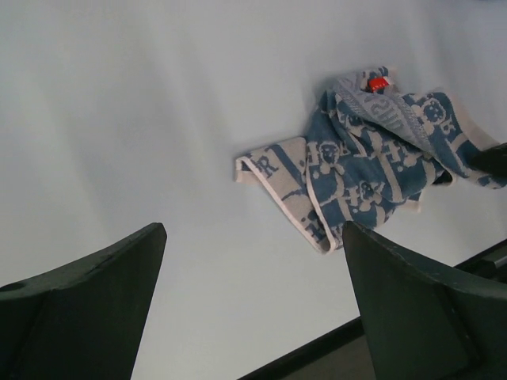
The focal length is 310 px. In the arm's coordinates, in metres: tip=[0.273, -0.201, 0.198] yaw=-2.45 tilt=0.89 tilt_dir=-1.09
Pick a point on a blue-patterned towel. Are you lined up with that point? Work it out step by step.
Blue-patterned towel: pixel (372, 150)
Where the gripper would land if it went straight down: (207, 202)
Offset right in the image ≈ 0.188 m
Offset up in the image ≈ 0.058 m
Image right, in the arm's axes = (cos(yaw), sin(yaw)) = (cos(-2.45), sin(-2.45)) = (-0.770, -0.638)
Image up, in the arm's axes = (-sin(yaw), cos(yaw)) = (0.638, -0.770)
Move = offset right * image right + offset up * image up = 0.188 * (-0.770, -0.638) + 0.058 * (0.638, -0.770) = (-0.108, -0.165) m
Goal = tip + move = (0.273, -0.201) + (-0.108, -0.165) = (0.165, -0.366) m
Distance to move = sqrt((-0.108)^2 + (-0.165)^2) = 0.197 m
Lined up (within 0.02 m)? 0.197 >= 0.02, so no
